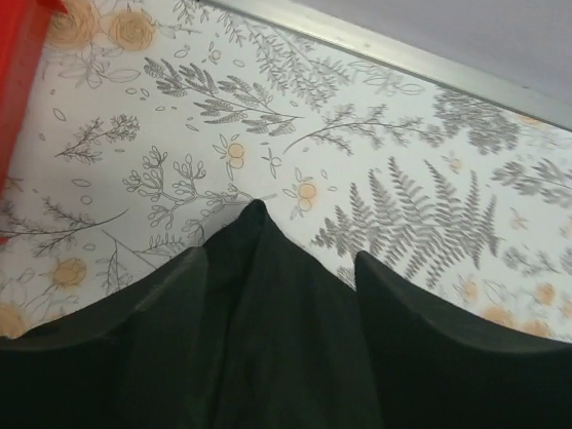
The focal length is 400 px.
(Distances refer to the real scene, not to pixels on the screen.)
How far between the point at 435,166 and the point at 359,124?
70 millimetres

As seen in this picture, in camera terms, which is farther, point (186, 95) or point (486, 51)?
point (486, 51)

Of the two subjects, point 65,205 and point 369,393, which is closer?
point 65,205

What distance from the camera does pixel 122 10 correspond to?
261 millimetres

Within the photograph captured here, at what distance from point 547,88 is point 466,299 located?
0.610 feet

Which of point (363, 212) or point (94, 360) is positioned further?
point (363, 212)

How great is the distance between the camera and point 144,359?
0.085 meters

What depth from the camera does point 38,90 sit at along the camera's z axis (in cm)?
24.9

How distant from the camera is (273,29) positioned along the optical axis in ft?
0.935

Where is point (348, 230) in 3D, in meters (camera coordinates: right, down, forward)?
(0.046, 0.012, 0.298)

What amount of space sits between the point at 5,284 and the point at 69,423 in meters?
0.233

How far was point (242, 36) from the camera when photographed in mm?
280

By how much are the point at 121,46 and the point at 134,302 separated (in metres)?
0.226

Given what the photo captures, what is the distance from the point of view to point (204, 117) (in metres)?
0.274

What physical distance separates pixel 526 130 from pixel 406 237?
5.58 inches

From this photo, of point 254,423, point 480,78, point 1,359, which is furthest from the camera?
point 480,78

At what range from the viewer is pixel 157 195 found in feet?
0.874

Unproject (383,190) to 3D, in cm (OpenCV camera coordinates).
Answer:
(7.3, -1.8, 30.4)

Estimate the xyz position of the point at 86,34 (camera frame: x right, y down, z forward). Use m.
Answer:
(-0.130, -0.117, 0.256)

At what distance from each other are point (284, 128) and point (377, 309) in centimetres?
19.8

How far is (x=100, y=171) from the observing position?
25.8cm

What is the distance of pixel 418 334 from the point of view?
78 millimetres

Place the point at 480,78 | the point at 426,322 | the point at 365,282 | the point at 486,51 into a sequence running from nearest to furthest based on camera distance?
1. the point at 426,322
2. the point at 365,282
3. the point at 486,51
4. the point at 480,78
